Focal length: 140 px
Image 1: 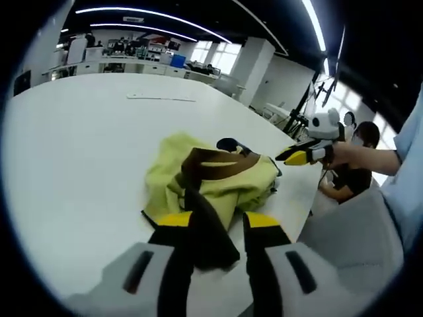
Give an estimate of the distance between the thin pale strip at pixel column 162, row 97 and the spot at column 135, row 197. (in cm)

~42.8 cm

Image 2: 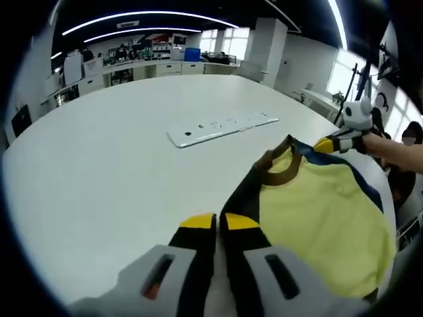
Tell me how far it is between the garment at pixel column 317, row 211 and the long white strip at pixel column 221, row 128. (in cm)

~21.9 cm

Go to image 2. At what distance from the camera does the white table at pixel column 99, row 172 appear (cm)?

~14.1 cm

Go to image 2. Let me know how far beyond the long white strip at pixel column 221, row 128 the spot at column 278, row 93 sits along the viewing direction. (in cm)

~40.4 cm

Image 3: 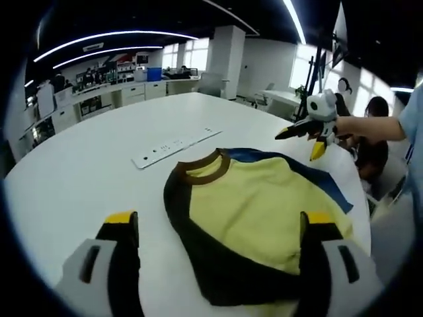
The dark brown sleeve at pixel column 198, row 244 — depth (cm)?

~14.4 cm

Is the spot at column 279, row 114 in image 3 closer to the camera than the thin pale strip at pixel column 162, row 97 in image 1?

nope

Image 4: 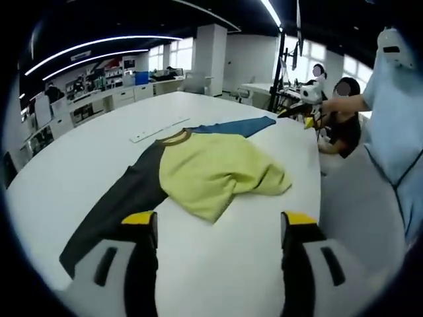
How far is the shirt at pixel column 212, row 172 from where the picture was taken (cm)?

~30.3 cm

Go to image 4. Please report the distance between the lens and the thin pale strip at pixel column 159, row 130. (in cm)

~50.0 cm

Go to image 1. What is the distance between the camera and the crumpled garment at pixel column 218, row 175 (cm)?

~18.3 cm

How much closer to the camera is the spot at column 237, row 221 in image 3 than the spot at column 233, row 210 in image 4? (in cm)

5.1 cm

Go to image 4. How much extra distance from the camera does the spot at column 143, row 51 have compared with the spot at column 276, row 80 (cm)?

~401.2 cm

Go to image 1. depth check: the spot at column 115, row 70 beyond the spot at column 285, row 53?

nope

